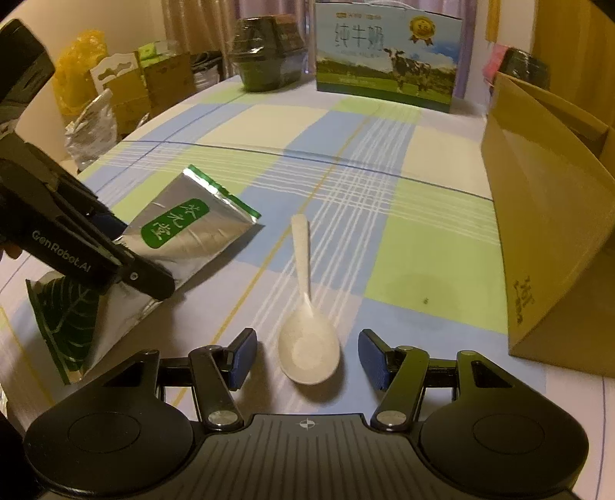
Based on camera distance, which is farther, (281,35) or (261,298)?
(281,35)

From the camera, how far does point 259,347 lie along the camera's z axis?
0.17 meters

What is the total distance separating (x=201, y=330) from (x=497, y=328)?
0.656ft

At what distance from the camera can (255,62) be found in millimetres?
458

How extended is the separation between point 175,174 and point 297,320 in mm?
264

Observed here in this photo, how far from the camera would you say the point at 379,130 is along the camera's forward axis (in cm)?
37.5

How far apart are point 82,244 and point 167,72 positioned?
132.3 cm

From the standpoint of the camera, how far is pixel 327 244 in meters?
0.23

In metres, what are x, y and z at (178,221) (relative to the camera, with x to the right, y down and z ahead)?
(-0.084, -0.029, 0.177)

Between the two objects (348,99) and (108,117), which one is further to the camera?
(108,117)

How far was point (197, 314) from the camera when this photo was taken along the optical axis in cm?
18.2

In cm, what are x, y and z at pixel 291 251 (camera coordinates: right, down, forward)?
(-1.0, -1.1, 22.0)

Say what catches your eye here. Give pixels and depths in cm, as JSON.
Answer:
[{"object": "white spoon", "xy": [302, 246], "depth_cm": 21.7}, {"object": "milk carton", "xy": [384, 58], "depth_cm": 41.2}, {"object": "open cardboard box", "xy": [546, 231], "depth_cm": 13.0}, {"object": "dark wrapped container", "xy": [269, 58], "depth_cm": 45.5}]

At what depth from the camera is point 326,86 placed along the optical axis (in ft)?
1.63

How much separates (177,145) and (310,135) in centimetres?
19.9

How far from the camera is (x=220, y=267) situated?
21.0cm

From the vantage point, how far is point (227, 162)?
1.058 feet

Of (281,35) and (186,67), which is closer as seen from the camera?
(281,35)
